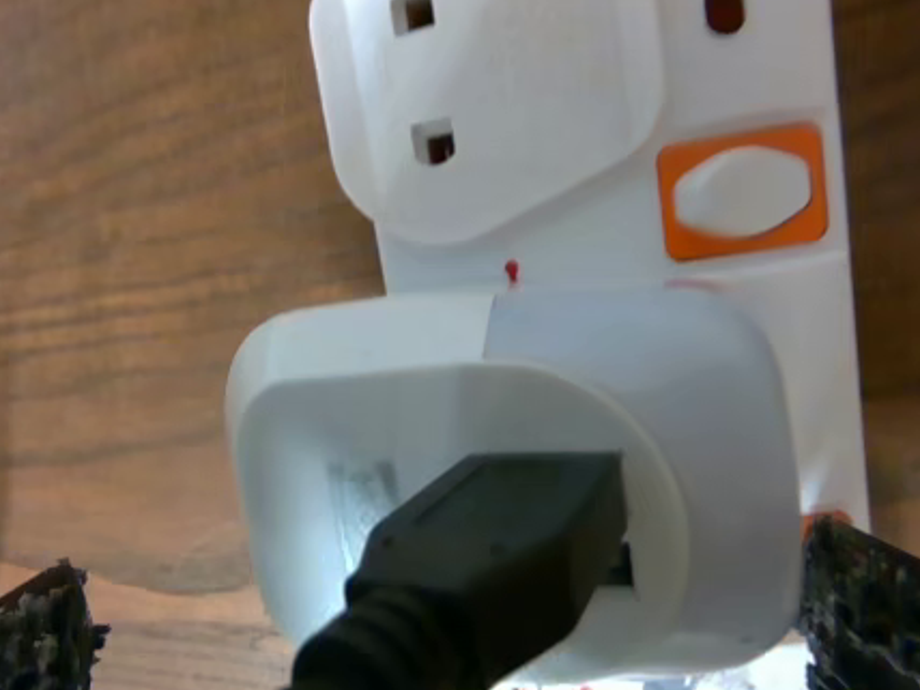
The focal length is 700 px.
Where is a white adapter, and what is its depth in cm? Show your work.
Position in the image: (581, 112)
Edge pixels: (267, 323), (852, 323)
Apparent size = 852 - 267 = 585 px
Actual size: about 7.6 cm
Depth = focal length * actual size / apparent size = 700 * 7.6 / 585 = 9.1 cm
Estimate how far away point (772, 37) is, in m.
0.086
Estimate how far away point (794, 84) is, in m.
0.087
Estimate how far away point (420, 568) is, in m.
0.046
